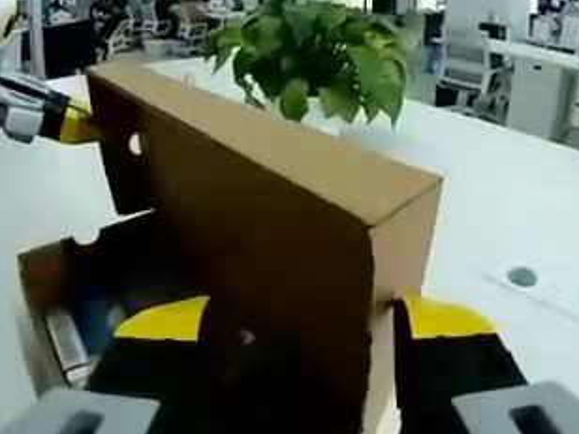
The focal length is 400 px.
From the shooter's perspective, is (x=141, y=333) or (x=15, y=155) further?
(x=15, y=155)

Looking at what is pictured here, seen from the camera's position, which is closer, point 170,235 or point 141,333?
point 141,333

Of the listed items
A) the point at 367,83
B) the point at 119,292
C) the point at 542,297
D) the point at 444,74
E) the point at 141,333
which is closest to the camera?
the point at 141,333

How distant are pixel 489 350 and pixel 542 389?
0.063 ft

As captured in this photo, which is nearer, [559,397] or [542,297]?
[559,397]

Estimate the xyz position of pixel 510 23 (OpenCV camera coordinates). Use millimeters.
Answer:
(2965, -2426, 4191)

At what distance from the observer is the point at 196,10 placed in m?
5.005

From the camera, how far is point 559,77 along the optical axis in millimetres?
2283

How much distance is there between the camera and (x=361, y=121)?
37.00 inches

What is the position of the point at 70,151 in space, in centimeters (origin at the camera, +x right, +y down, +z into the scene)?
(-46.2, -11.7, 73.7)

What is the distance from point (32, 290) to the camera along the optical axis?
12.42 inches

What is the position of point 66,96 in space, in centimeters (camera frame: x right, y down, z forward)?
(-20.4, -9.9, 30.7)

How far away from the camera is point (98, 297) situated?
1.157ft

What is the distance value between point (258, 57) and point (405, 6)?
17.949 ft

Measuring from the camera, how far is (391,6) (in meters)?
4.949

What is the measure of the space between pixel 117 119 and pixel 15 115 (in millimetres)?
95

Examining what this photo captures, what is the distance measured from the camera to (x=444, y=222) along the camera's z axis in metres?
0.545

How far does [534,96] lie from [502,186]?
2.498 meters

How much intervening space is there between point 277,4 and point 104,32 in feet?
16.737

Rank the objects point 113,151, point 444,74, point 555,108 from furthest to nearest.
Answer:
point 444,74 > point 555,108 > point 113,151

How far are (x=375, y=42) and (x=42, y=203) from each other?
0.616 m

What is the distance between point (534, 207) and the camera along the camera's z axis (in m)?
0.566

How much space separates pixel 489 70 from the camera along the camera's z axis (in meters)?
2.728
